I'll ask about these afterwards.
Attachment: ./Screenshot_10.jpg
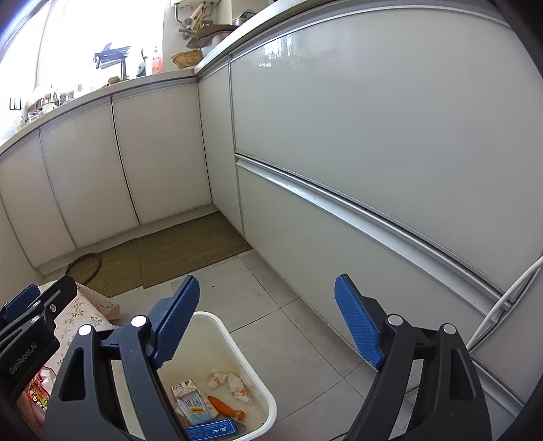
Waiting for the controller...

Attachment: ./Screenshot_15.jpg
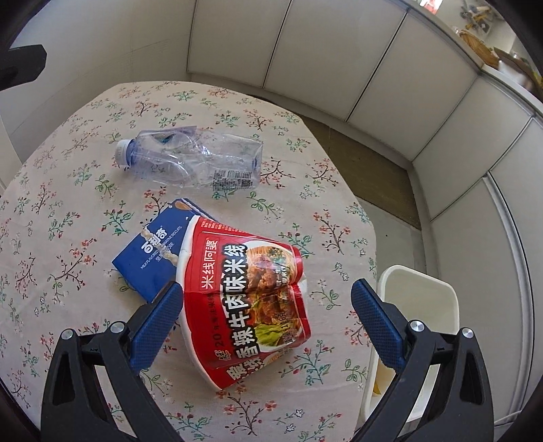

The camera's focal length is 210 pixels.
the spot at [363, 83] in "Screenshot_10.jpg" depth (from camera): 0.203 m.
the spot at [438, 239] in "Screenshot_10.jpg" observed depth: 0.185 m.
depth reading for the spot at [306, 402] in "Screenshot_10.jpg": 0.352 m.
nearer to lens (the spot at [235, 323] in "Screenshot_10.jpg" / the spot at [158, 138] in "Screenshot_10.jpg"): The spot at [235, 323] in "Screenshot_10.jpg".
